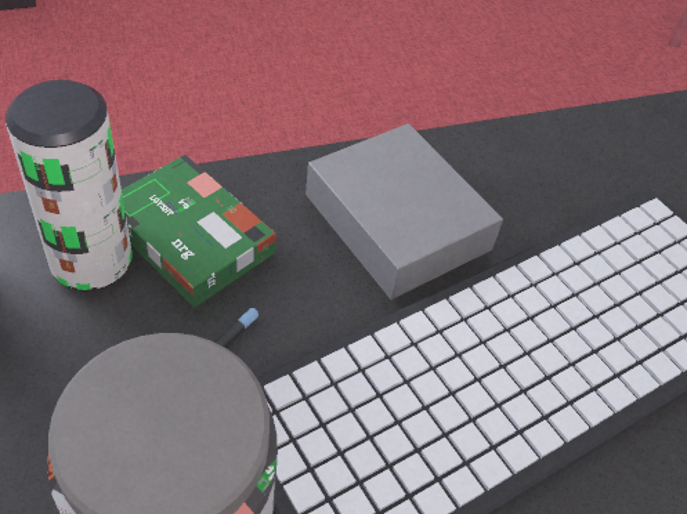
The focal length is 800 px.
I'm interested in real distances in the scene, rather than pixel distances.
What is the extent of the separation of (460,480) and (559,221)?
0.23 m

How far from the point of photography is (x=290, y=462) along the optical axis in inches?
17.06

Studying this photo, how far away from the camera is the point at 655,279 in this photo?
541 mm

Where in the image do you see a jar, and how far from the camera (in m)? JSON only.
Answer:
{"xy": [167, 485], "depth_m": 0.279}

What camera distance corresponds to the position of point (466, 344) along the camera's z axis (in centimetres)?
49.1

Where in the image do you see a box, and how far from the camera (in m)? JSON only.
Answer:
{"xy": [401, 209], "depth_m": 0.533}

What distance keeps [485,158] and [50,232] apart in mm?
328

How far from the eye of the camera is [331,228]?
0.56m

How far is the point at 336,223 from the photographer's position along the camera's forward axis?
55.2 centimetres

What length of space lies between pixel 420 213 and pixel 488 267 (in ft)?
0.21

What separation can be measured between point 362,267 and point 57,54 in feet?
4.52

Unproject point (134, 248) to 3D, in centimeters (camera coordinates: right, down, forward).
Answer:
(-14.0, -0.6, 53.4)

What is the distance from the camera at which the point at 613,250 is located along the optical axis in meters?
0.55

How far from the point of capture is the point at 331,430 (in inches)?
17.60

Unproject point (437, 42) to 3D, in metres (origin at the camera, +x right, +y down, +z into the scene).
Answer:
(0.215, -0.493, 1.831)

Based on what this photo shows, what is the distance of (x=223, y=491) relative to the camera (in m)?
0.28
